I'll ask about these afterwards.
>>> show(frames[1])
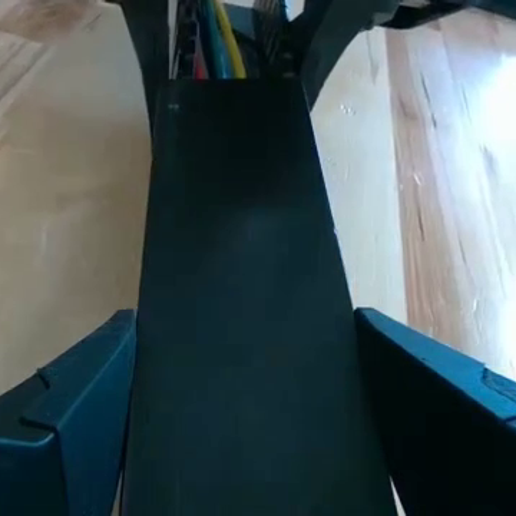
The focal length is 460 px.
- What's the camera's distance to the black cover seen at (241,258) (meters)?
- 0.106 m
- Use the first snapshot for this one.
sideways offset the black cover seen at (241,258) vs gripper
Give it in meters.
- left by 0.005 m
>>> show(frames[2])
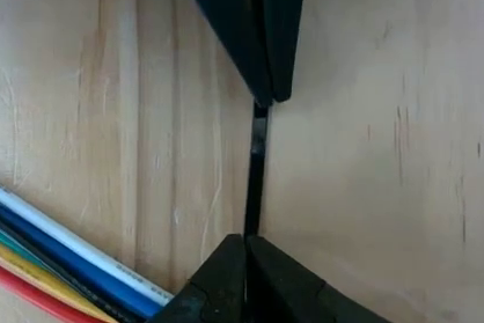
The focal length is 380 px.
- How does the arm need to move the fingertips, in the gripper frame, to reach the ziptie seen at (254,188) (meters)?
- right by 0.003 m, up by 0.016 m and forward by 0.010 m
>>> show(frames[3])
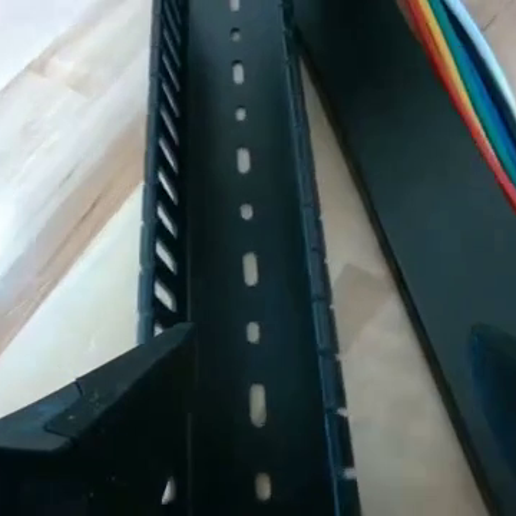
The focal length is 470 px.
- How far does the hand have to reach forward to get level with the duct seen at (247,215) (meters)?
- 0.084 m
